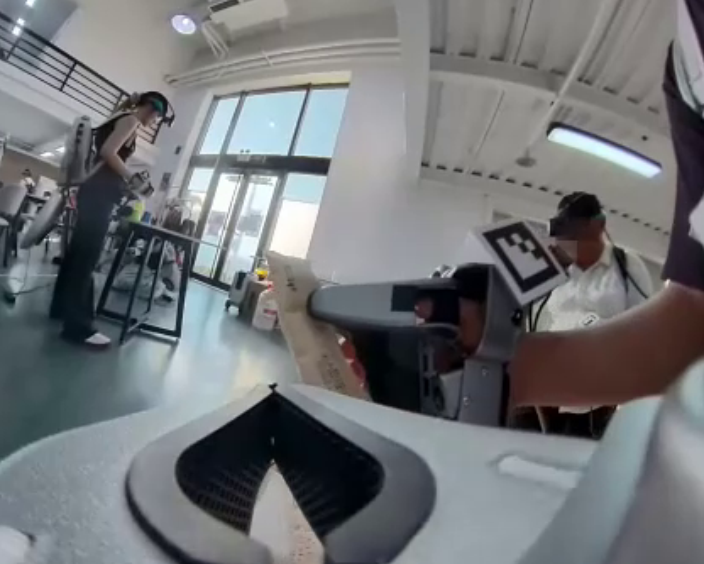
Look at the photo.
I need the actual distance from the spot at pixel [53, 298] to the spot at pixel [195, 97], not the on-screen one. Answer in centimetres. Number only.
604.1

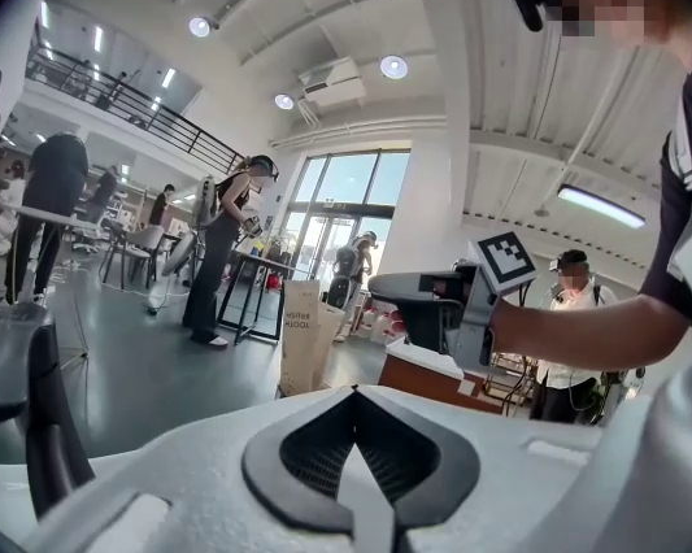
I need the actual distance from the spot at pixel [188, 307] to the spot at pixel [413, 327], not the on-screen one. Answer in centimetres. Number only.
180.8

